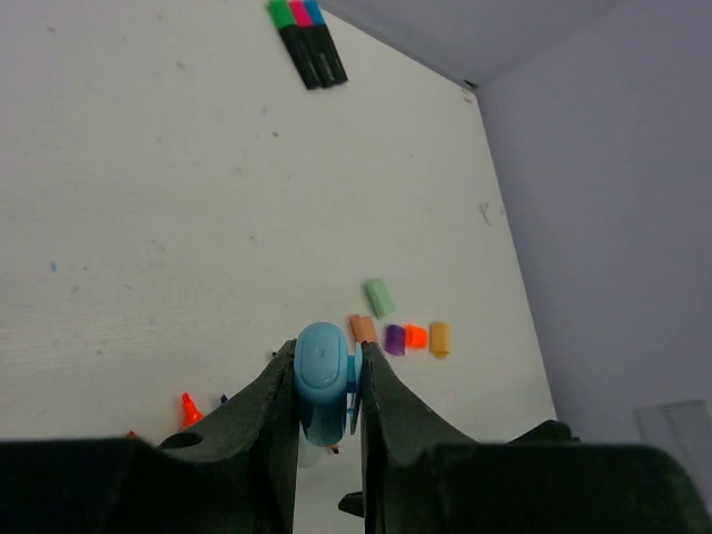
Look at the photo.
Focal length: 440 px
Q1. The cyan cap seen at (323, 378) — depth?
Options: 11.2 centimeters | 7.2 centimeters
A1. 11.2 centimeters

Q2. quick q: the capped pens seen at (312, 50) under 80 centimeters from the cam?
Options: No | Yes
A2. Yes

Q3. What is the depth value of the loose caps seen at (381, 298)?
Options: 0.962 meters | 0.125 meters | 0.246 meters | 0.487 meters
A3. 0.487 meters

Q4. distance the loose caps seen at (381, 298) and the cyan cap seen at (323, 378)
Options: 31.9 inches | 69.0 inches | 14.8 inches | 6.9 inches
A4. 14.8 inches

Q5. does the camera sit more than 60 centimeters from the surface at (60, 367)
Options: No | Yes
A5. No

